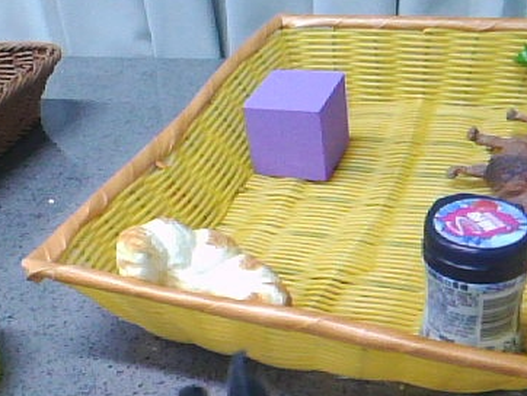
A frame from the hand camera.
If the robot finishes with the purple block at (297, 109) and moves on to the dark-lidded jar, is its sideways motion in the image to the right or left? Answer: Right
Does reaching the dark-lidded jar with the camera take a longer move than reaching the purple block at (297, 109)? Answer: No
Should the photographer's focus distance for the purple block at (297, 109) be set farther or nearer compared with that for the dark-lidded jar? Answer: Farther
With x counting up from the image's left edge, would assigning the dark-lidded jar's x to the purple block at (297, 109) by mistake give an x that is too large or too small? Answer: Too large
